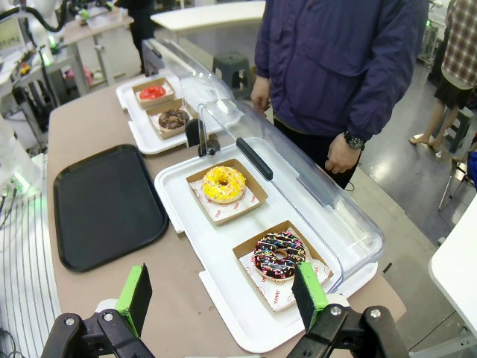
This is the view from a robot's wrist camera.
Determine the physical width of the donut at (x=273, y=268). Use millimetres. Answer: ~93 millimetres.
